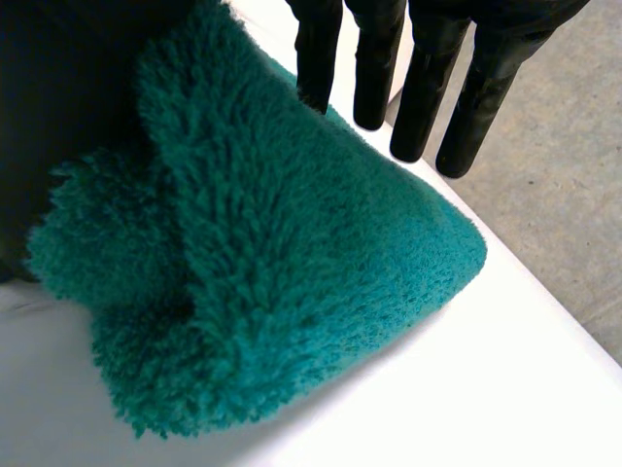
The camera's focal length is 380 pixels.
Q: please estimate depth for the spot at pixel (x=578, y=41)
Report lengths in millimetres.
A: 626 millimetres
Q: Depth order question: does the spot at pixel (x=620, y=361) come after the spot at pixel (x=502, y=290) going away from the camera? Return a boolean.
A: true
Q: the depth at the spot at pixel (x=565, y=250)? Report lengths in millimetres.
A: 587 millimetres
Q: Estimate the distance from the camera to the spot at pixel (x=604, y=35). Report lengths in millimetres.
A: 601 millimetres
Q: What depth does the camera see the spot at pixel (x=477, y=171) at? Report lengths in millimetres.
A: 708 millimetres
Q: The spot at pixel (x=477, y=171) and the spot at pixel (x=620, y=361): distance? Report lengths in millimetres.
A: 363 millimetres
